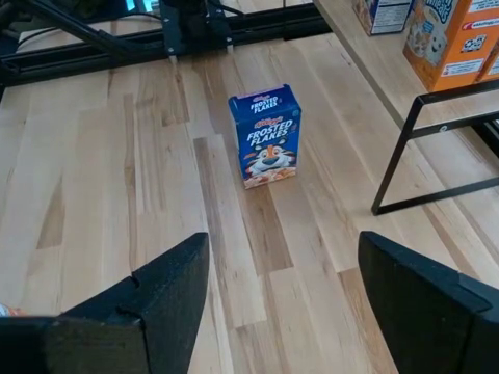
- distance, fingertips to the blue cereal box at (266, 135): 0.285 metres
